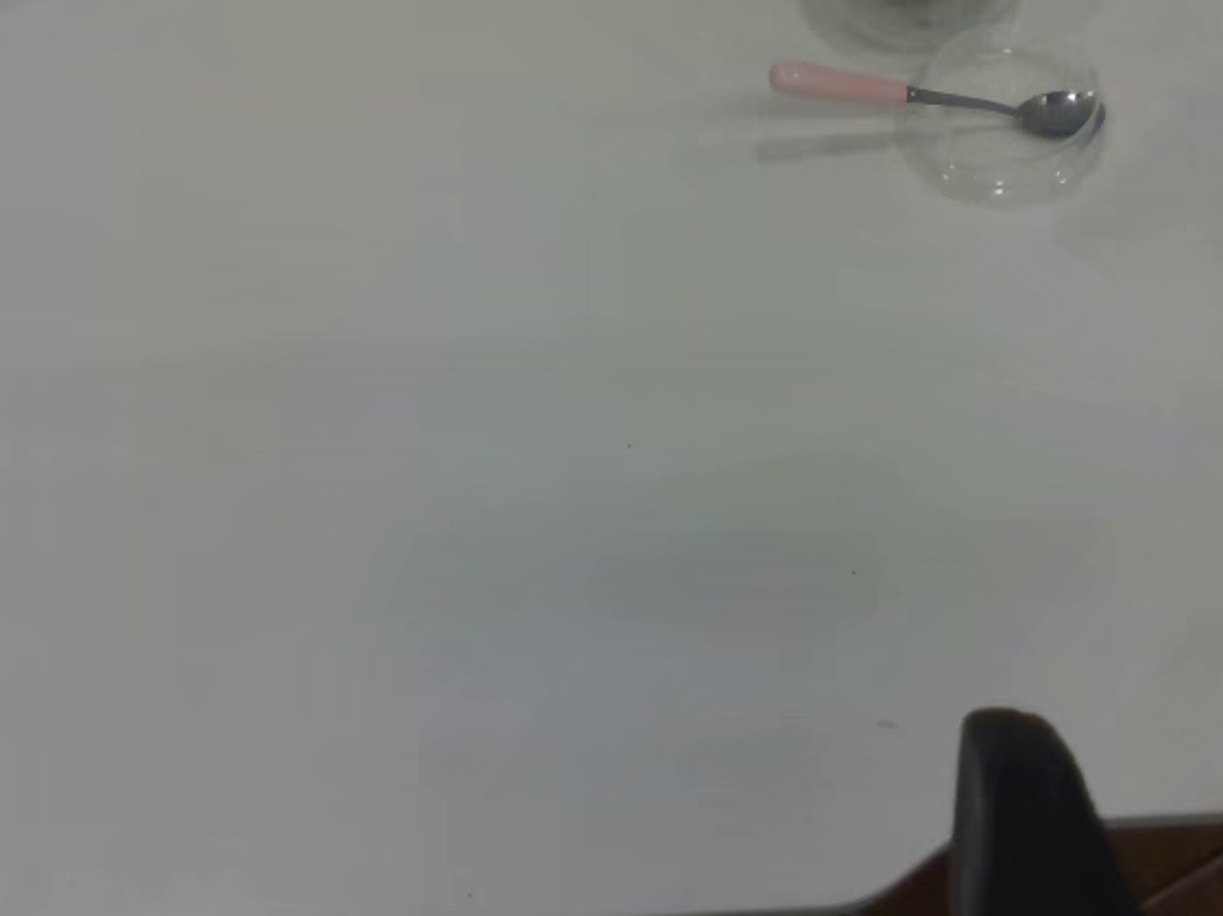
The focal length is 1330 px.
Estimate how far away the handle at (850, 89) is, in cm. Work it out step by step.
True size ≈ 6.2 cm
Edges: (769, 73), (906, 100)
Size in the image = √((906 - 769)² + (100 - 73)²) = 140 px
Depth = focal length · true size / size in the image = 1330 · 6.2 / 140 = 58.9 cm
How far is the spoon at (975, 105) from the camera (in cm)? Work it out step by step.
True size ≈ 13.9 cm
Edges: (773, 85), (1090, 117)
Size in the image = √((1090 - 773)² + (117 - 85)²) = 319 px
Depth = focal length · true size / size in the image = 1330 · 13.9 / 319 = 58.0 cm
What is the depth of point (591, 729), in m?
0.476
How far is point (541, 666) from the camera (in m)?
0.487
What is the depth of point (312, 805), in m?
0.467
